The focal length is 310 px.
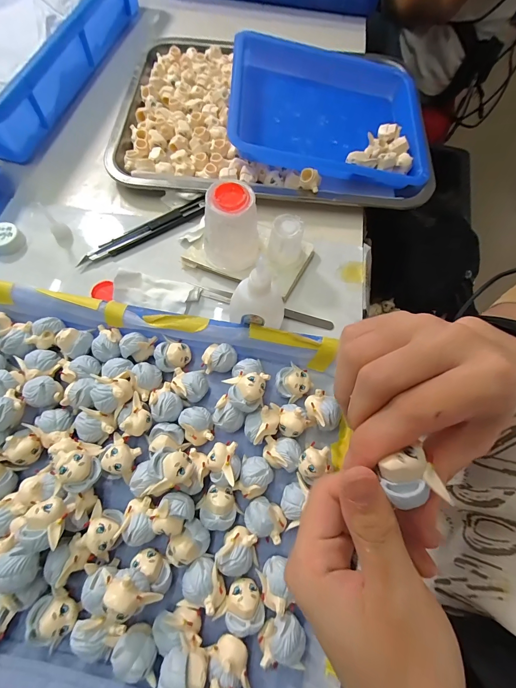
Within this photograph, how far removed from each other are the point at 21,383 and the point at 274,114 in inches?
14.46

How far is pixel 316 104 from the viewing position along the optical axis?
14.49 inches

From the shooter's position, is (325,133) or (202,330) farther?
(325,133)

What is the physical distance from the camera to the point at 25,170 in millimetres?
346

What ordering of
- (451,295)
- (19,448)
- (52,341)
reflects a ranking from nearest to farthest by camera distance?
(19,448) → (52,341) → (451,295)

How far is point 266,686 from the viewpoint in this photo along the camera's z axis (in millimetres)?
183

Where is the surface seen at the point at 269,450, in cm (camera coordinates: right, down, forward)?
(0.8, 7.8, 22.3)

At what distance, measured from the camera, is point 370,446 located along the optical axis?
0.429 feet

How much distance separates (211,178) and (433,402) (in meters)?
0.306

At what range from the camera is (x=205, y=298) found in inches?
11.54

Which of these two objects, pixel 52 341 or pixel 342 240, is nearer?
pixel 52 341

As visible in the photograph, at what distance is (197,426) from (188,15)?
61.0cm

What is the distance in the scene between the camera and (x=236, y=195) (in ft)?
0.815

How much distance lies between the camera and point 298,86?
14.67 inches

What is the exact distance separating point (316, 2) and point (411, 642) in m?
0.717

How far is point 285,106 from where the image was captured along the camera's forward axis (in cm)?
35.9

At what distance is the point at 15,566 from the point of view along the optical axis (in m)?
0.173

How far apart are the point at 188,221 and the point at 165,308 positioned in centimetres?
10.5

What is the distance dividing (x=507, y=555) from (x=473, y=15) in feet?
3.165

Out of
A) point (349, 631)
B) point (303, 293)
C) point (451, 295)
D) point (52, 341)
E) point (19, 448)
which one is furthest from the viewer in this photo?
point (451, 295)

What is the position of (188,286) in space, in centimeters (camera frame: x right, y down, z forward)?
(-6.4, -5.3, 28.4)

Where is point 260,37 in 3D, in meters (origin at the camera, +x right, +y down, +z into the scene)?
(0.003, -0.338, 0.349)

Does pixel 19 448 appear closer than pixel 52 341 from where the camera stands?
Yes
